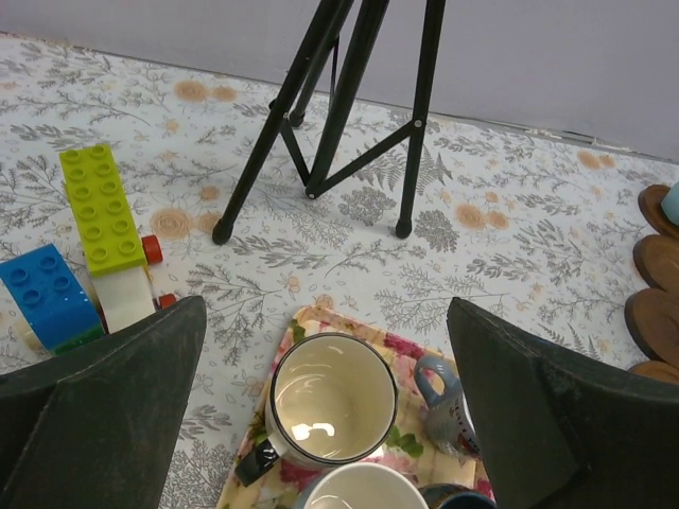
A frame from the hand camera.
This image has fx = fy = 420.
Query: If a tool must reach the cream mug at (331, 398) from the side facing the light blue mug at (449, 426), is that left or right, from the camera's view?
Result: right
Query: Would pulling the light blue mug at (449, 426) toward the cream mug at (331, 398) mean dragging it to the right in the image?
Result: no
